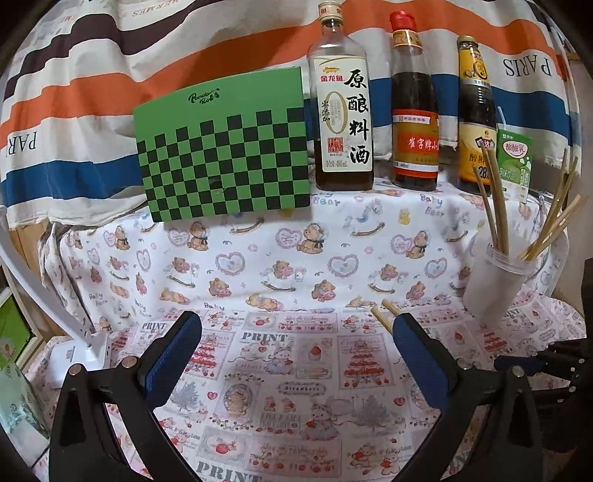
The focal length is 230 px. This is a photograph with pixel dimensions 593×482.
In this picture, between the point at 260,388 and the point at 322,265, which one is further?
the point at 322,265

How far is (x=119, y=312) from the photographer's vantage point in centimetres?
31.3

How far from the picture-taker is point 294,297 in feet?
0.92

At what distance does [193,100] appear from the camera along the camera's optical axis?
0.16 metres

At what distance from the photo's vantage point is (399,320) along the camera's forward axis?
0.10m

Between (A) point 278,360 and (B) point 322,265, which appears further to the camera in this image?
(B) point 322,265

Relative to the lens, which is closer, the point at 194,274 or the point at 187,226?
the point at 187,226

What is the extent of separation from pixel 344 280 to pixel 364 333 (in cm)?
6.8

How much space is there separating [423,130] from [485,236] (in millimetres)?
155

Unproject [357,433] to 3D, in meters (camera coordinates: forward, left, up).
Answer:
(0.133, -0.050, -0.150)

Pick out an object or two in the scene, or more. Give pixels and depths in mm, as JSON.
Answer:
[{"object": "box", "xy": [222, 148], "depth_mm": 181}]

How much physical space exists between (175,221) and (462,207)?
1.124ft

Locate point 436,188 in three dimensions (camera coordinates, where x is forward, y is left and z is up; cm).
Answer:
(25.5, -18.8, 7.8)

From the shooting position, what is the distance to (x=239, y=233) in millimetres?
240

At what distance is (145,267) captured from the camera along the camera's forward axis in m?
0.26

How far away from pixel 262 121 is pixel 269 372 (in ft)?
0.76

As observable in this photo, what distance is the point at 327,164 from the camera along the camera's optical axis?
0.24 metres

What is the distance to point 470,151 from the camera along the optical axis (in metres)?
0.21
